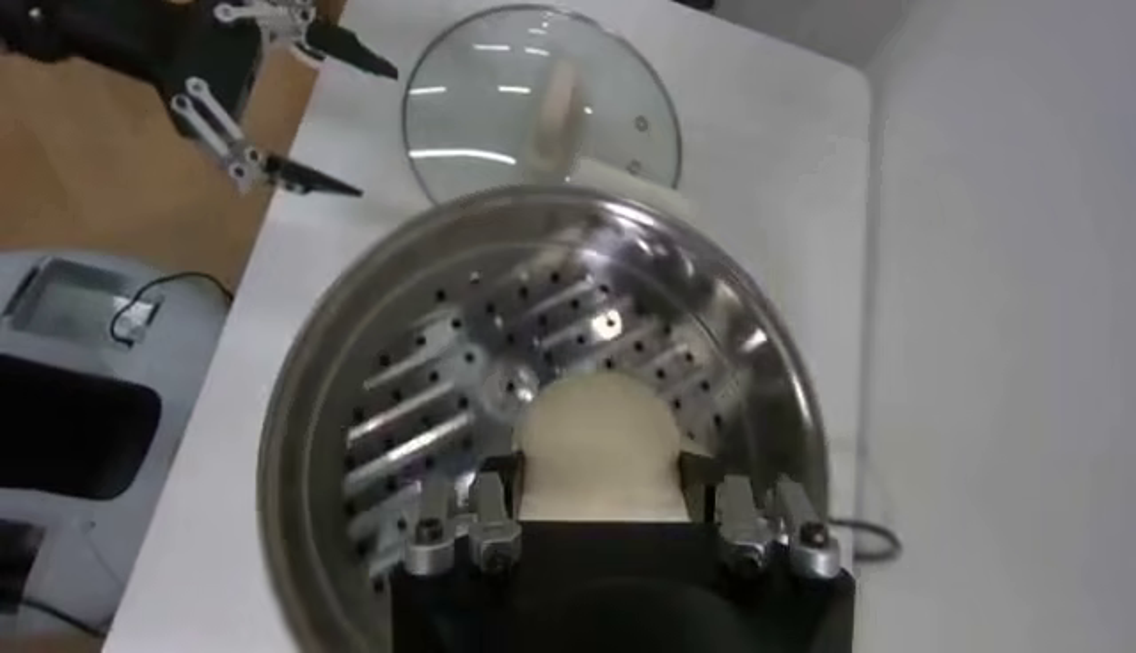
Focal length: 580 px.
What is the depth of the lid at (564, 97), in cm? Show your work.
Physical span ≈ 26.9 cm
Opposite edges: (404, 109), (664, 91)
Span in the image = √((664 − 404)² + (109 − 91)²) = 261 px
Distance = focal length × physical span ÷ span in the image = 580 × 26.9 ÷ 261 = 59.8 cm
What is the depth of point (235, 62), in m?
0.347
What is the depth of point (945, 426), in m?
0.486
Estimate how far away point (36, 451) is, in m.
0.776
